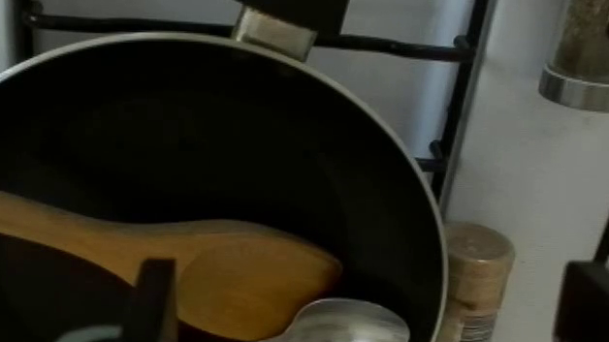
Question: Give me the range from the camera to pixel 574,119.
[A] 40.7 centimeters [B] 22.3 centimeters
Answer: A

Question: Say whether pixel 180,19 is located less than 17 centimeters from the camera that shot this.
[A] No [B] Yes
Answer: A

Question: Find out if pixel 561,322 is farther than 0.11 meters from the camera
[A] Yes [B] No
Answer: A

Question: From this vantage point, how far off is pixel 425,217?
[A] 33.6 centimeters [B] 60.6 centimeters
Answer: A

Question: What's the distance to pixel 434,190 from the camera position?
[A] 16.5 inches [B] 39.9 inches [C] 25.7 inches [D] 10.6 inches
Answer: A

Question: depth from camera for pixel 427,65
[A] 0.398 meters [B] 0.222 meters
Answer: A

